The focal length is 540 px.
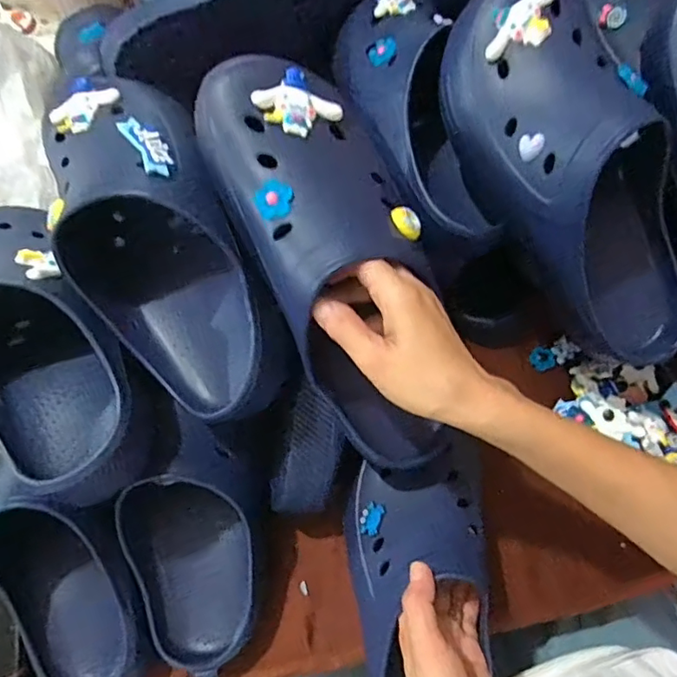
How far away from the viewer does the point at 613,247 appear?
43.1cm

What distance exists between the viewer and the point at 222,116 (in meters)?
0.379

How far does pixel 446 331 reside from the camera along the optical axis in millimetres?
320

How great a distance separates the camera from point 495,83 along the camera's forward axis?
0.403 m

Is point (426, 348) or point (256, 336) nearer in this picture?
point (426, 348)

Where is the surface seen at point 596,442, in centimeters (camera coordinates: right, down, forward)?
(15.1, 6.1, 29.8)

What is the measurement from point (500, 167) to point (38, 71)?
0.444 m

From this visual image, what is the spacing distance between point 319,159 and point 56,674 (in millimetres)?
434

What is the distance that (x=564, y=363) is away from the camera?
53.1cm

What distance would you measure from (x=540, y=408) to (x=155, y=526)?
32.1cm

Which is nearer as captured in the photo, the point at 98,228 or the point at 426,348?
the point at 426,348

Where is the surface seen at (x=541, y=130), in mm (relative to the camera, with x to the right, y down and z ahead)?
(144, -146, 379)

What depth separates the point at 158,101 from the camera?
459 mm

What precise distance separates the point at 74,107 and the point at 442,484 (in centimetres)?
39.8

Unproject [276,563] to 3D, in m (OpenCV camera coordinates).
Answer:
(-0.052, 0.196, 0.469)

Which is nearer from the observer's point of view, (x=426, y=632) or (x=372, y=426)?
(x=426, y=632)

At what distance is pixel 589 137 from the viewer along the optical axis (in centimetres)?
35.3

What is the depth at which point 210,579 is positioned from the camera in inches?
17.36

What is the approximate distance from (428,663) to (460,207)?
363mm

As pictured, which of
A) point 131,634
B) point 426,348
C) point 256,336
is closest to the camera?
point 426,348

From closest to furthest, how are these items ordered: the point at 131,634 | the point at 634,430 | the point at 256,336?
the point at 256,336, the point at 131,634, the point at 634,430

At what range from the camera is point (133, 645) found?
414mm

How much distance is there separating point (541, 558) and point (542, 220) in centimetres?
28.9
